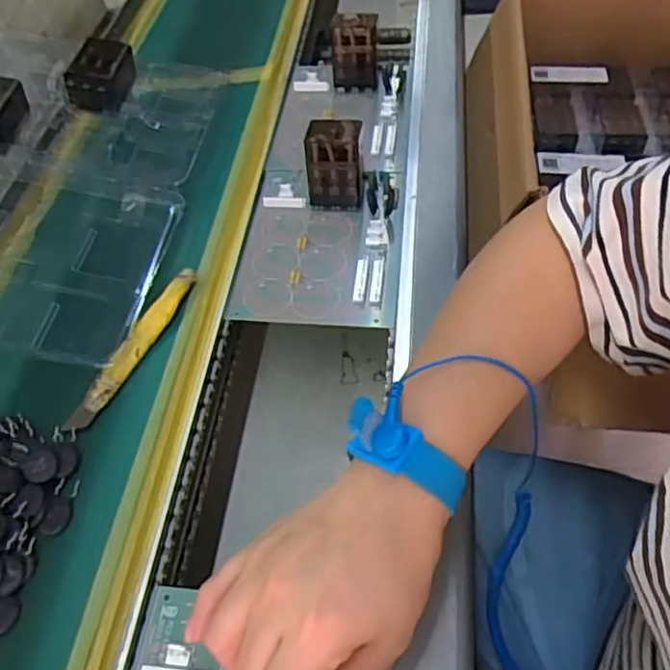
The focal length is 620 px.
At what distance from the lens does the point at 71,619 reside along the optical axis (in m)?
0.33

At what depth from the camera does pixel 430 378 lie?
30.0 centimetres

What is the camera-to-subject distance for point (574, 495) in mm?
513

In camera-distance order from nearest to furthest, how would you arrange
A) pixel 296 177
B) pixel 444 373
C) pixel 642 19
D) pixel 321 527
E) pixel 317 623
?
pixel 317 623
pixel 321 527
pixel 444 373
pixel 296 177
pixel 642 19

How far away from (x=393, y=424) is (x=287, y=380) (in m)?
0.26

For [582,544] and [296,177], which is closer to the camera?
[582,544]

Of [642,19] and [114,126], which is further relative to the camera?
[642,19]

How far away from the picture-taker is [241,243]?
50.1 centimetres

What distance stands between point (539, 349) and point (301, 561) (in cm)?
16.5

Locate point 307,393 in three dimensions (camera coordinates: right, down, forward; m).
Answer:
(-0.023, 0.049, 0.523)

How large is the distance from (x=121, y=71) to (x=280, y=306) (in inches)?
11.14

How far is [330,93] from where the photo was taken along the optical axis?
1.976ft

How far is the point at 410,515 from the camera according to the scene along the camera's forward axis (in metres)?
0.27

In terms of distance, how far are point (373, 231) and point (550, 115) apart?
1.095ft

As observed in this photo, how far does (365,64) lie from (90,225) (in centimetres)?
28.9

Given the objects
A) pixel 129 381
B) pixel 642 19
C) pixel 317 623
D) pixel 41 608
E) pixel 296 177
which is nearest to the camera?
pixel 317 623

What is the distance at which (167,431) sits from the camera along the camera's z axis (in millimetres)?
392

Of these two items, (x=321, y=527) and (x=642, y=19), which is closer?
(x=321, y=527)

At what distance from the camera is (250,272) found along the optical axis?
483 mm

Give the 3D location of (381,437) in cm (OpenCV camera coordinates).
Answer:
(2.1, 4.7, 28.2)

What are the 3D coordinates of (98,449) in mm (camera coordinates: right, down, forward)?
(-146, 70, 384)

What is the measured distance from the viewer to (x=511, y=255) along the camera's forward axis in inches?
13.98

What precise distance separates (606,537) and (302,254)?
316mm
